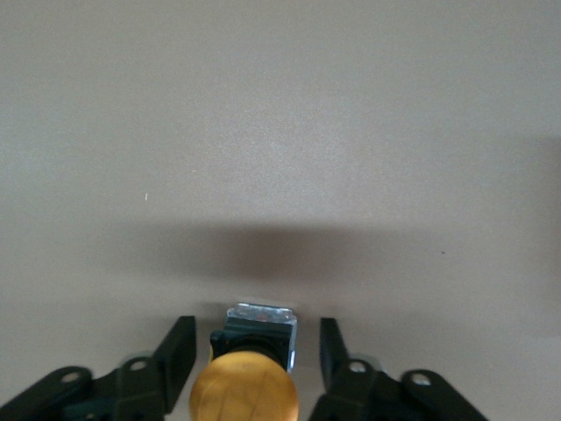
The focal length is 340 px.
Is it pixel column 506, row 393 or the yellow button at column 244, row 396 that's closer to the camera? The yellow button at column 244, row 396.
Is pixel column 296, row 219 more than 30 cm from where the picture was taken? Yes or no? No.
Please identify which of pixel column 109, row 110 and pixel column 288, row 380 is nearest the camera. Pixel column 288, row 380.
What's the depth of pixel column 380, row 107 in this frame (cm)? 18.8 cm.
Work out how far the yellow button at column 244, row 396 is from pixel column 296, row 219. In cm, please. 9.8 cm.
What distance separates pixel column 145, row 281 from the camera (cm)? 19.4 cm.
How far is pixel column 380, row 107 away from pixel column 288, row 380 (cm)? 14.6 cm.
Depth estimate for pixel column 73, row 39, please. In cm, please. 19.0 cm.
